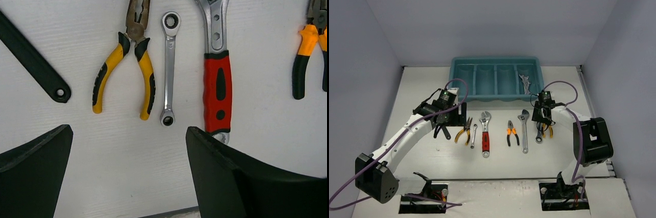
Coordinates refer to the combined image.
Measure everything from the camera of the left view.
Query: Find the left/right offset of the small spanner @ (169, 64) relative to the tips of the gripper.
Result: 43 mm to the right
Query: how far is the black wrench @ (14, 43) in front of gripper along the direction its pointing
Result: 118 mm
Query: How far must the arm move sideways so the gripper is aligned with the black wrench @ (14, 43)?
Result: 123 mm to the left
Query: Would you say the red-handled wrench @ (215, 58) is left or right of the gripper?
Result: right
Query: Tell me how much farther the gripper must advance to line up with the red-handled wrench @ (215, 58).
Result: 131 mm
